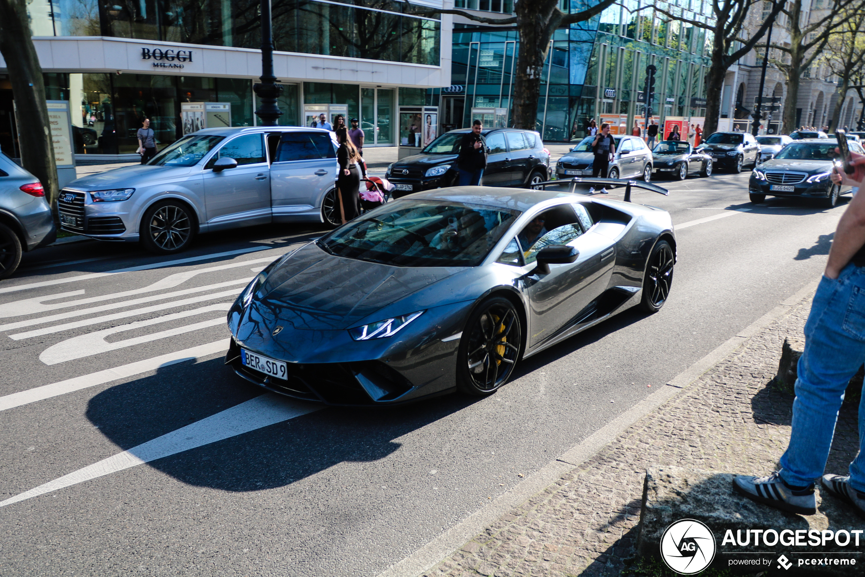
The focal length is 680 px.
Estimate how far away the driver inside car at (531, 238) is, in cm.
523.0
